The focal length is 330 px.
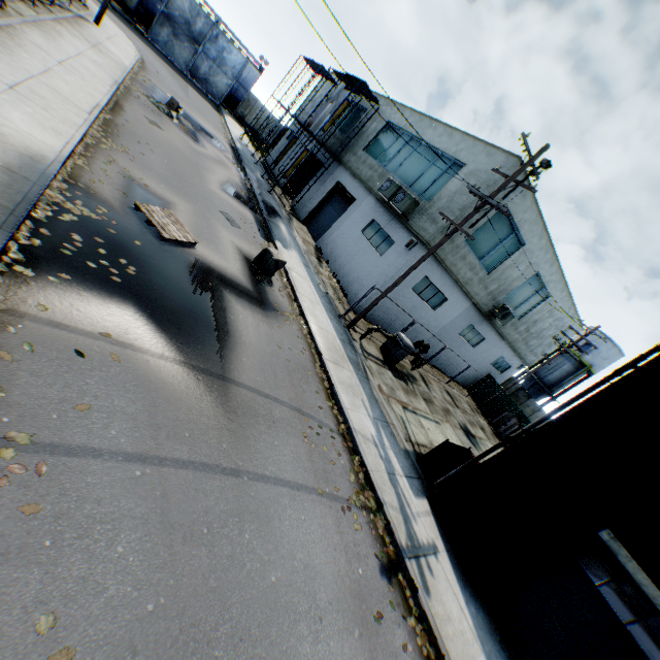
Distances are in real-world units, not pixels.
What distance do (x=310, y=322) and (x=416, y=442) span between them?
5.62m

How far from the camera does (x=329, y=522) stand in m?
6.16

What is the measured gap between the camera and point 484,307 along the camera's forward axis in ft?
67.5

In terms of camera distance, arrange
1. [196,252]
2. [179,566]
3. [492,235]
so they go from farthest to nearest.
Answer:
1. [492,235]
2. [196,252]
3. [179,566]

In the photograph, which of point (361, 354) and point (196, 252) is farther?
point (361, 354)

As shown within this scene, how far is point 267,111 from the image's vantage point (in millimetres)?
40031

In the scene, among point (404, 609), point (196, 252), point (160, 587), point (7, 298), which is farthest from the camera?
point (196, 252)

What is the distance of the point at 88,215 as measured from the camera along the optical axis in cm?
706

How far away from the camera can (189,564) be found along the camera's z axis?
3.98 m

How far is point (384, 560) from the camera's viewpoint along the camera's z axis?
6551 mm

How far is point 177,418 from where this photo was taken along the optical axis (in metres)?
5.27

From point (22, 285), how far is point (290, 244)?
43.9 feet

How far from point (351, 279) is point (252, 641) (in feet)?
52.5

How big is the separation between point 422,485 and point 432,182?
47.9 ft

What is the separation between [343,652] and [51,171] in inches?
397

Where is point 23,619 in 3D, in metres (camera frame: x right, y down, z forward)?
(-2.59, 2.45, 2.79)

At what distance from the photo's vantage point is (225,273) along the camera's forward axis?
10000mm

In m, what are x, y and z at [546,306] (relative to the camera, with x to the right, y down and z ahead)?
(14.91, -1.60, 22.78)

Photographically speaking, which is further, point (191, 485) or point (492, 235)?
point (492, 235)

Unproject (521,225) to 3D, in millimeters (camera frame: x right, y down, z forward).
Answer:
(9710, -5313, 16750)

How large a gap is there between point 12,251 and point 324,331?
28.5 ft

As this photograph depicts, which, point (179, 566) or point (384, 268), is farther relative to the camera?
point (384, 268)

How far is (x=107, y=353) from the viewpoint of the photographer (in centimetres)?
514
